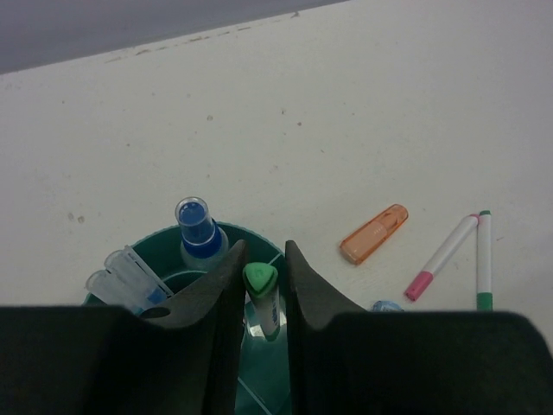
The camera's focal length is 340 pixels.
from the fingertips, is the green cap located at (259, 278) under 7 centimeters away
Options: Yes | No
Yes
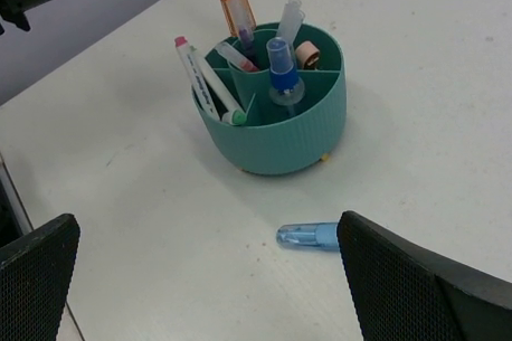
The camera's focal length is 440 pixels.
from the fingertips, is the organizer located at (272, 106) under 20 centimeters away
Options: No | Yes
No
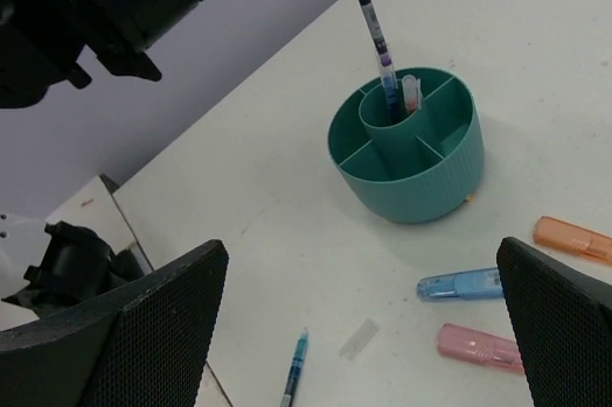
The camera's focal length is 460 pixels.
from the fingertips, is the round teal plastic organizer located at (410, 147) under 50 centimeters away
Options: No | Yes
Yes
